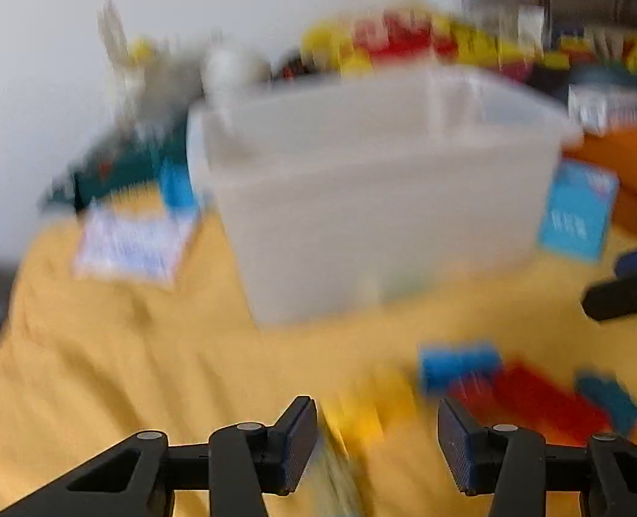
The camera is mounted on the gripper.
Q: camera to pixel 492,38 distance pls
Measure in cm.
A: 50.5 cm.
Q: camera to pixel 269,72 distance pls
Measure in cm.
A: 61.2 cm.
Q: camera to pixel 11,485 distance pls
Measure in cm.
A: 21.6 cm.
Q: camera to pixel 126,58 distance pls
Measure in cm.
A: 46.9 cm.
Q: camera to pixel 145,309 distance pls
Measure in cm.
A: 36.6 cm.
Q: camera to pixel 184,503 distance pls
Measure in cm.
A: 21.0 cm.
